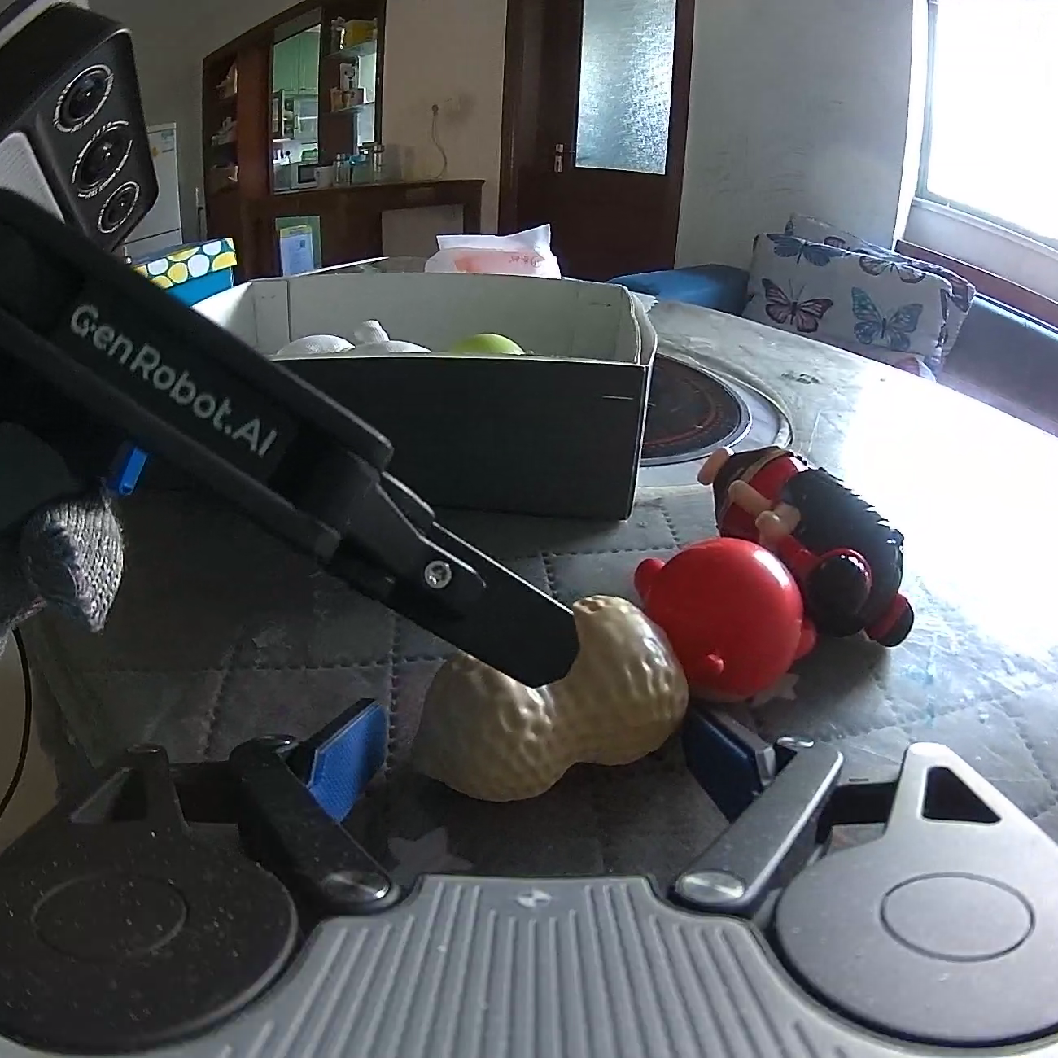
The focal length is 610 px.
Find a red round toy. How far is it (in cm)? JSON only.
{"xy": [729, 618], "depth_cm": 15.3}
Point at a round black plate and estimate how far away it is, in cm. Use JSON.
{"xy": [696, 408], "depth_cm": 38.5}
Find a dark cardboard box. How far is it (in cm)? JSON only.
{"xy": [452, 457], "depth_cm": 24.8}
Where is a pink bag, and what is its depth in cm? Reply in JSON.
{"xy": [501, 254], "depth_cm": 52.7}
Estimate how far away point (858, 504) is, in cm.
18.3
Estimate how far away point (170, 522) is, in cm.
25.2
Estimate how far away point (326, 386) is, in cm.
23.0
